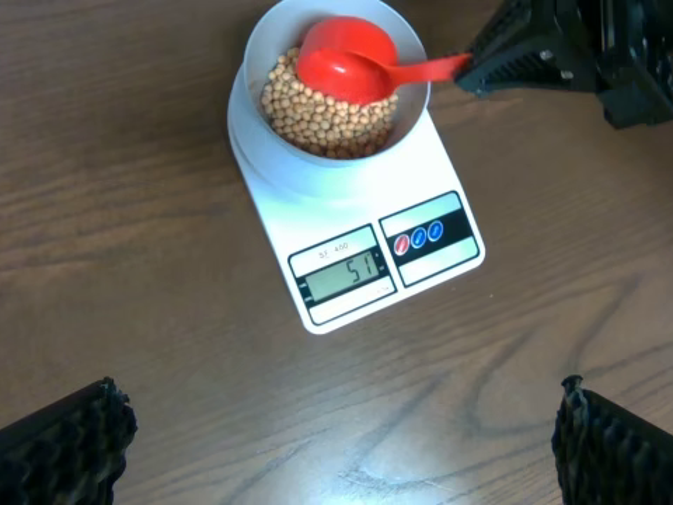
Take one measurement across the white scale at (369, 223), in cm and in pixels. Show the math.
Physical size ≈ 15.1 cm
Edges: (259, 212), (440, 139)
Size in pixels = sqrt((440 - 259)^2 + (212 - 139)^2) = 195 px
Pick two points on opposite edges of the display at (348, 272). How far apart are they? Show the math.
Physical size ≈ 5.2 cm
Edges: (310, 289), (375, 262)
Size in pixels = sqrt((375 - 310)^2 + (289 - 262)^2) = 70 px
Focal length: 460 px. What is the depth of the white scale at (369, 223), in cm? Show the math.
Distance = focal length * physical size / size in pixels = 460 * 15.1 / 195 = 35.6 cm
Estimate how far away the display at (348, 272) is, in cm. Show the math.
Distance = focal length * physical size / size in pixels = 460 * 5.2 / 70 = 34.2 cm
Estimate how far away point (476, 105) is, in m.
0.39
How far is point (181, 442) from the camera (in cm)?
31.8
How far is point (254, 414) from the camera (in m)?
0.33
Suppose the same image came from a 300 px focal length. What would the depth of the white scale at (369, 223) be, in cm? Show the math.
Distance = focal length * physical size / size in pixels = 300 * 15.1 / 195 = 23.2 cm
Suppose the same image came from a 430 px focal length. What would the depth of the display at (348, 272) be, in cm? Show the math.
Distance = focal length * physical size / size in pixels = 430 * 5.2 / 70 = 31.9 cm
